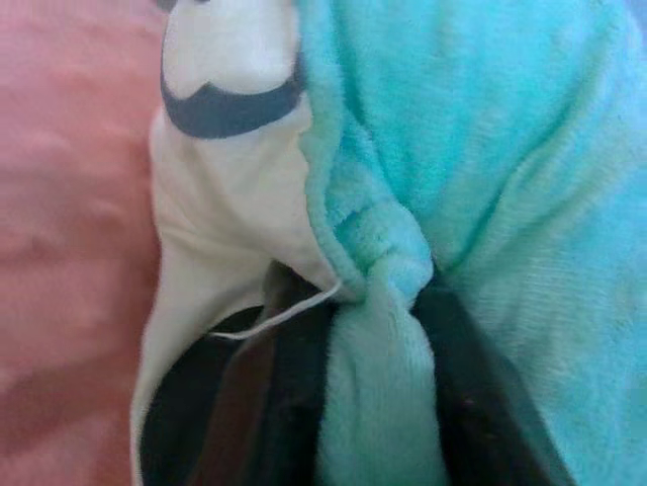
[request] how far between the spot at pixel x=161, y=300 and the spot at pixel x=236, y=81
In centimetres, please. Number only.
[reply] 6.7
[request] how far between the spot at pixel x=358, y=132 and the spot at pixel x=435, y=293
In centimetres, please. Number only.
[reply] 3.0
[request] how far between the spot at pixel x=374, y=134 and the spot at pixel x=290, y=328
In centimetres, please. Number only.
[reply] 3.8
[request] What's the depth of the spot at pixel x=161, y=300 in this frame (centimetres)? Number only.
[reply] 11.2
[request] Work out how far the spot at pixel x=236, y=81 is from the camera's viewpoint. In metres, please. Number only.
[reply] 0.071
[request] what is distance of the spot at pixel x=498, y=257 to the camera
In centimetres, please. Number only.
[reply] 8.0
